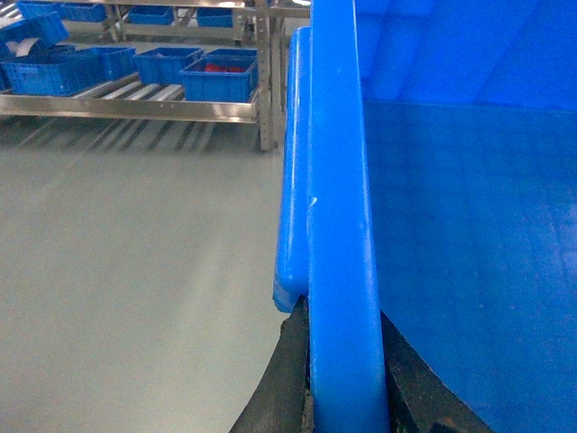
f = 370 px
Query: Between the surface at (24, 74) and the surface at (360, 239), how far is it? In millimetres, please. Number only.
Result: 2346
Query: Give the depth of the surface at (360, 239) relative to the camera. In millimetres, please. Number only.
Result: 84
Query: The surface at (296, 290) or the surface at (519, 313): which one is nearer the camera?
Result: surface at (296, 290)
